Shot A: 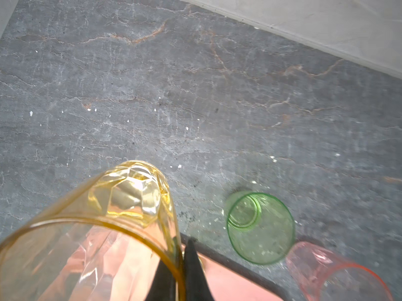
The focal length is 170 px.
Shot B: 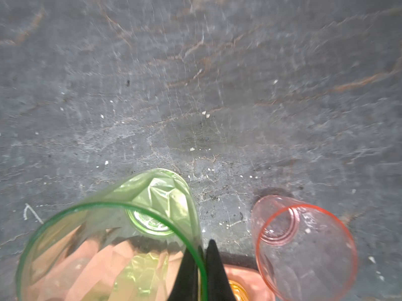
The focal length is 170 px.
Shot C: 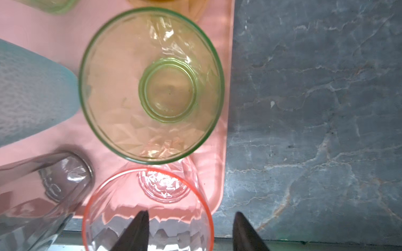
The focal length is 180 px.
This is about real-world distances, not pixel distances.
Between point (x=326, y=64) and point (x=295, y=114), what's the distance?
Straight line: 5.8 centimeters.
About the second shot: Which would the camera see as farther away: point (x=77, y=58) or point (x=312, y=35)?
It's point (x=77, y=58).
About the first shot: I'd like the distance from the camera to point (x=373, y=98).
Looks like 34.0 centimeters.
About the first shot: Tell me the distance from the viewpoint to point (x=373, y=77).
About 34.3 centimeters.
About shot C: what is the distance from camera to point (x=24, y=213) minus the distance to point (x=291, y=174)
Around -9.8 centimeters, I think.
